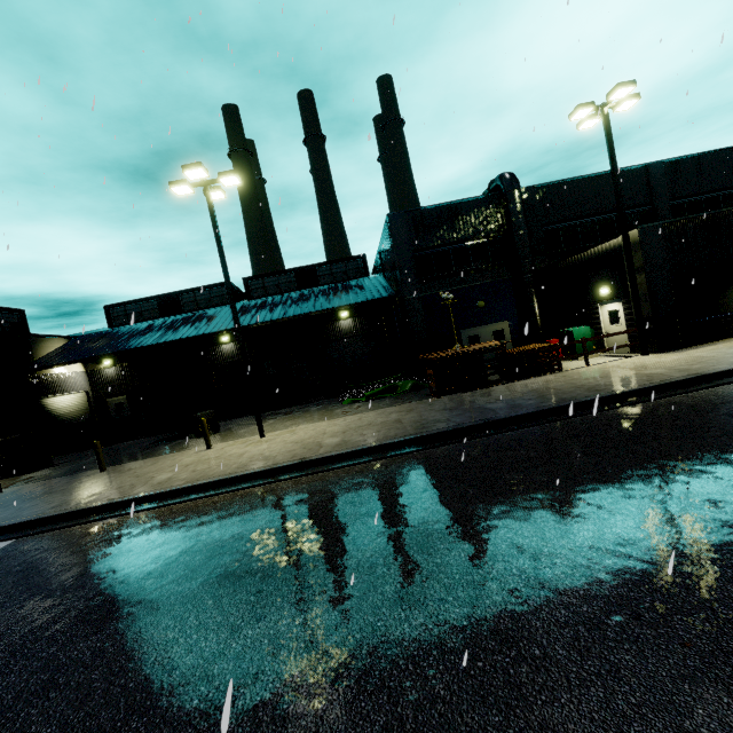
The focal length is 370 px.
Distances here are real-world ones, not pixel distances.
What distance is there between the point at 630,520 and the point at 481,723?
130 inches

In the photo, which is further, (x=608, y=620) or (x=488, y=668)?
(x=608, y=620)

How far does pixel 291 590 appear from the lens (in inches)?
185

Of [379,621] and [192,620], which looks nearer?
[379,621]

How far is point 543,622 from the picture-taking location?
3432mm

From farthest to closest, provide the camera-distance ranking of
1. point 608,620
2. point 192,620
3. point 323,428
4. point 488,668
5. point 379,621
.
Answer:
point 323,428 > point 192,620 > point 379,621 > point 608,620 > point 488,668

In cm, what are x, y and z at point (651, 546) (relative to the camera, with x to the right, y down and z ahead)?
(321, 204, 414)

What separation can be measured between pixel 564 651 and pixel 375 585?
208 cm

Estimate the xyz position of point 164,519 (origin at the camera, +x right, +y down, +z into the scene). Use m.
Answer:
(-4.53, 3.43, 8.22)

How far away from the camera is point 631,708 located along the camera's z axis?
2572 millimetres

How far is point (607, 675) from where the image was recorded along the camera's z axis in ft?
9.29

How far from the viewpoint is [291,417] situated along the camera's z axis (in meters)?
18.8

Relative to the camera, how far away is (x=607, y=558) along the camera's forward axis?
4098 millimetres

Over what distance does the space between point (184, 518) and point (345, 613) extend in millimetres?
5456

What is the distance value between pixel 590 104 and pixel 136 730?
19683 mm

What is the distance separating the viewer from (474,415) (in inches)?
423

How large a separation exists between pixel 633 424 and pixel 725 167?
25.5 m

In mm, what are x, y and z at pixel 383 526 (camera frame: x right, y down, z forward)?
(266, 2558, 5867)

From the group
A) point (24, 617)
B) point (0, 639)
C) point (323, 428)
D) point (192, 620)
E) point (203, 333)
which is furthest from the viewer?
point (203, 333)

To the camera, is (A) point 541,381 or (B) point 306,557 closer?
(B) point 306,557

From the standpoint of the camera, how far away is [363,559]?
199 inches

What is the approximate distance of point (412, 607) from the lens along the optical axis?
3965mm

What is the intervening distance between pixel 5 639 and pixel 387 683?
5418 mm
